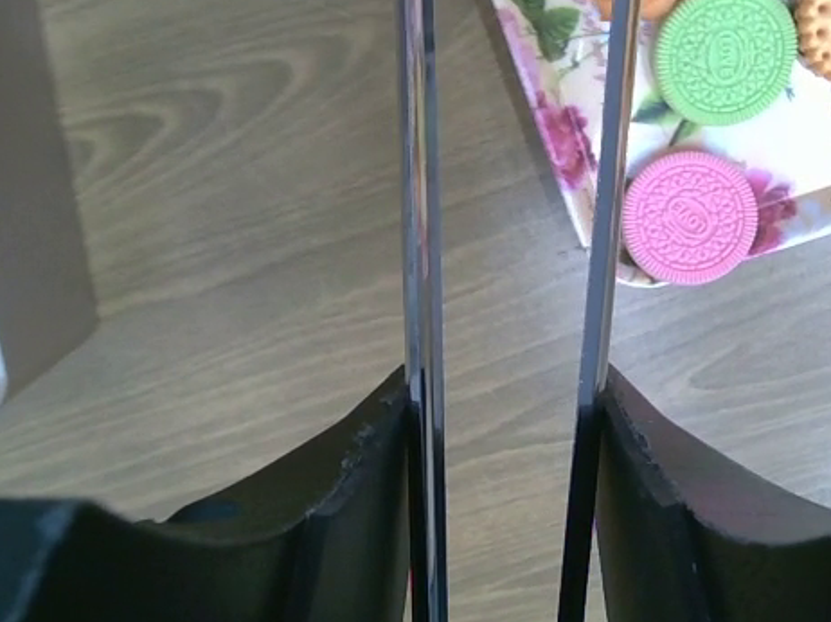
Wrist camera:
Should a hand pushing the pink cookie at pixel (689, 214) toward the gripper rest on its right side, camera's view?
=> Yes.
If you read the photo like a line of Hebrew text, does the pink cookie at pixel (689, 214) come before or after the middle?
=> Before.
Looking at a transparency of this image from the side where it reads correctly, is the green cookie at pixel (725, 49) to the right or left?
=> Right.
